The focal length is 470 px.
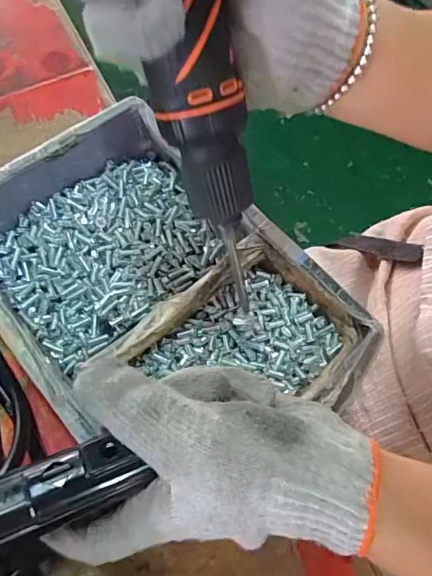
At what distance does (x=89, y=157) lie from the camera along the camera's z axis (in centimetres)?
38.1

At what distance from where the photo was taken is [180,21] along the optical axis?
0.543ft

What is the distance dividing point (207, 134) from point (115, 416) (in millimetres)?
124

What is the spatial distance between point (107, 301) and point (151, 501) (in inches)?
5.99

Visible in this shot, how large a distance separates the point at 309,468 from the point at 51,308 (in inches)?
8.31

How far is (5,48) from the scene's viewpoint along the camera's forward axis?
480mm

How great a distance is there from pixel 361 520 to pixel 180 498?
0.076 m

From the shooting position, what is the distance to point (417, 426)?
1.106 feet

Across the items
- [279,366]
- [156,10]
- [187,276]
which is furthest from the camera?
[187,276]

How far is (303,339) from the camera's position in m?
0.307

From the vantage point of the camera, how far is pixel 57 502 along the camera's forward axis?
7.73 inches

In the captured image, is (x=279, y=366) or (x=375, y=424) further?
(x=375, y=424)

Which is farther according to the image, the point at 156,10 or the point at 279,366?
the point at 279,366

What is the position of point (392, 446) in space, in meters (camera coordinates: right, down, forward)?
(0.129, 0.116, 0.339)

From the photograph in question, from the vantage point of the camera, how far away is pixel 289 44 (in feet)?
0.658

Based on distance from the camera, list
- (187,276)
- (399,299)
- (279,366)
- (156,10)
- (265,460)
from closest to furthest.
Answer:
(156,10), (265,460), (279,366), (187,276), (399,299)

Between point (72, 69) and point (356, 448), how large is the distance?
1.400 feet

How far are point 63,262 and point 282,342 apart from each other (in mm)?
162

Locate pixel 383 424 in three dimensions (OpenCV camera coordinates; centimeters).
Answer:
(12.4, 10.1, 34.4)

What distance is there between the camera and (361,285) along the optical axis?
0.426 metres

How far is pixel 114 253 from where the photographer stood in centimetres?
34.3

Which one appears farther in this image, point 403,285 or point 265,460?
point 403,285

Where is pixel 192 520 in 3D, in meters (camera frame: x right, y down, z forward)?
(-0.010, 0.096, 0.193)
